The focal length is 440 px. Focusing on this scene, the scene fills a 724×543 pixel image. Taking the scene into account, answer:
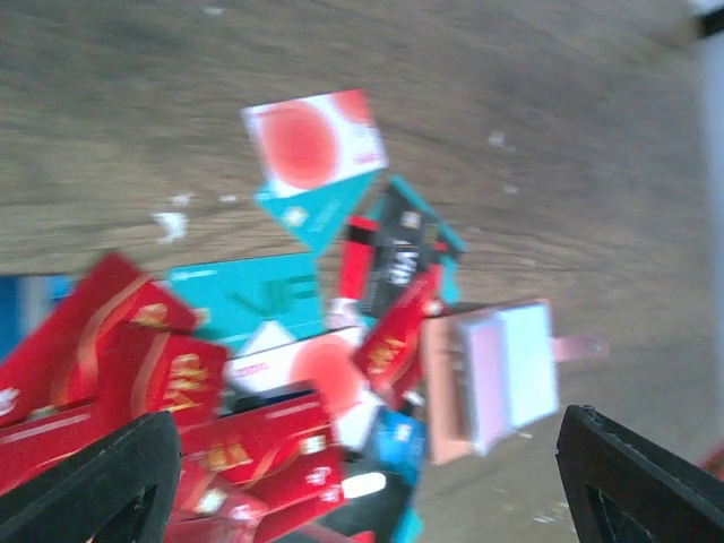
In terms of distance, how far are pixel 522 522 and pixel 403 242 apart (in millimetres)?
265

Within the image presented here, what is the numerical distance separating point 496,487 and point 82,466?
35.6cm

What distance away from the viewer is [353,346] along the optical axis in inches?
11.07

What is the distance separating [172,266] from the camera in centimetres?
22.3

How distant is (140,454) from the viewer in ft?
0.266

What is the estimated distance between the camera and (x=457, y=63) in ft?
1.168

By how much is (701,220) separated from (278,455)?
703mm

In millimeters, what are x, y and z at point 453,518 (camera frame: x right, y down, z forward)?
(64, 181, 328)

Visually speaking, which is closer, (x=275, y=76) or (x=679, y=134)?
(x=275, y=76)

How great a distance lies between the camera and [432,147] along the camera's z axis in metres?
0.334

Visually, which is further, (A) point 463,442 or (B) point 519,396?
(B) point 519,396

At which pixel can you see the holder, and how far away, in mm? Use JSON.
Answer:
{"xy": [498, 379], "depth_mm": 341}

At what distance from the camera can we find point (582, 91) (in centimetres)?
46.7

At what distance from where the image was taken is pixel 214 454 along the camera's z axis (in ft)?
0.719

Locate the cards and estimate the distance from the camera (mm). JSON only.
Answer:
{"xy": [260, 441], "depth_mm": 233}

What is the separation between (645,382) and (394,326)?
39.0cm

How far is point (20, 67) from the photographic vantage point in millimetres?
192

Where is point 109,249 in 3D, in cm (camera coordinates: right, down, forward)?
(-12.1, -1.2, 20.7)

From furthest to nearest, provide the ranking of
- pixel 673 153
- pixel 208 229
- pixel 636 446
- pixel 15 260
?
pixel 673 153
pixel 208 229
pixel 15 260
pixel 636 446
